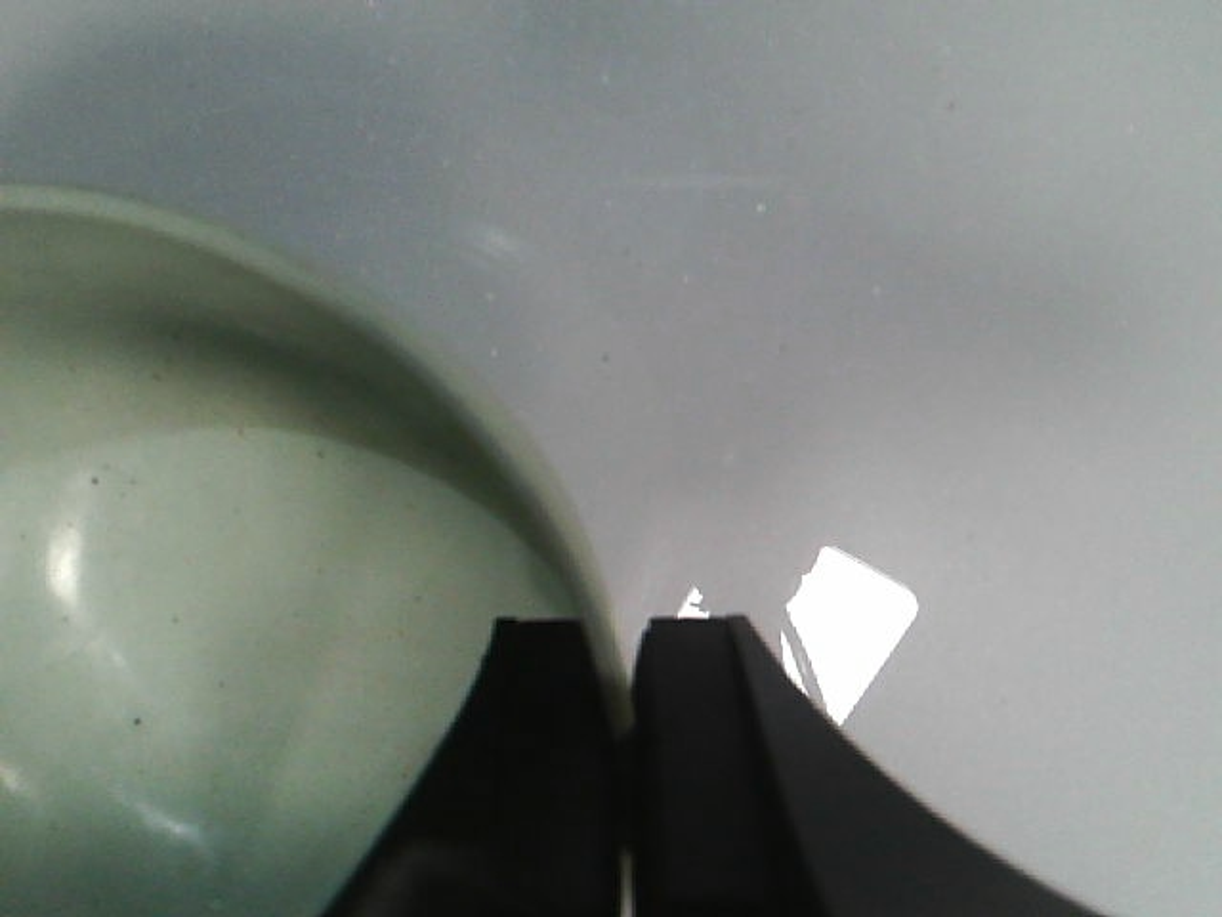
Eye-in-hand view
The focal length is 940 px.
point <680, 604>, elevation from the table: 0 cm
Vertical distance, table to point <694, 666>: 6 cm
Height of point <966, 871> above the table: 9 cm
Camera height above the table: 16 cm
